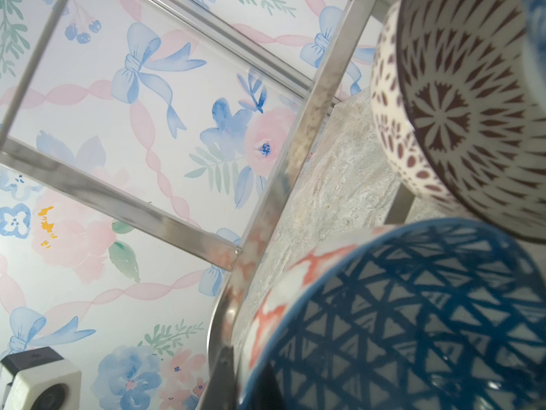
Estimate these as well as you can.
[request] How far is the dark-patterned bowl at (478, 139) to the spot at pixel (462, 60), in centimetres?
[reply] approx. 3.4 centimetres
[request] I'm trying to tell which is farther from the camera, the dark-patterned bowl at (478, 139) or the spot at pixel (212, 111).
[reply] the spot at pixel (212, 111)
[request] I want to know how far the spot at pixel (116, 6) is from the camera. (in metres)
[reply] approx. 0.473 metres
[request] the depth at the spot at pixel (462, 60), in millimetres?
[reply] approx. 134 millimetres
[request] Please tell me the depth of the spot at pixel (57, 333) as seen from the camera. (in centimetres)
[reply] approx. 47.5 centimetres
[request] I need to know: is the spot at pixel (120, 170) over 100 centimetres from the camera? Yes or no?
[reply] no
